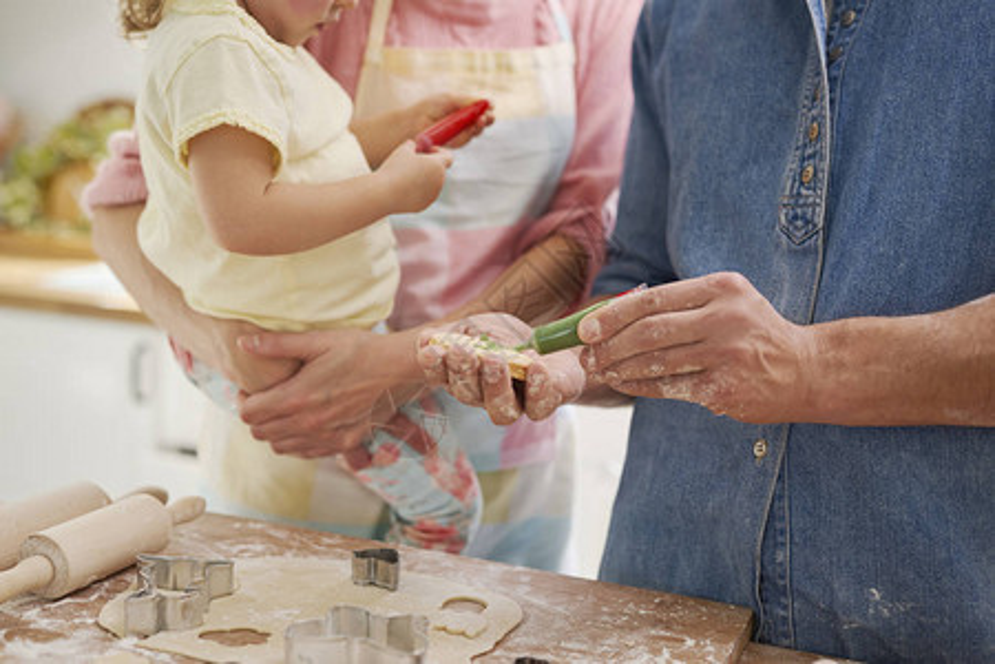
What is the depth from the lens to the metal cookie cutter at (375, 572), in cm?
113.0
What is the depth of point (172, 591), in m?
1.058
